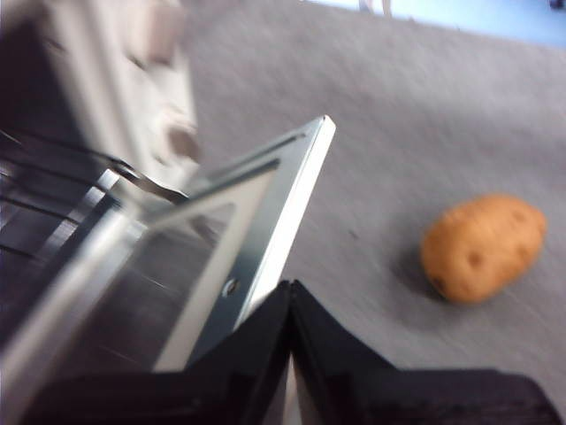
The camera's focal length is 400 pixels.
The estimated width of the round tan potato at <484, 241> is 8 cm.
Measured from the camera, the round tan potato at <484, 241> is 26 cm away.
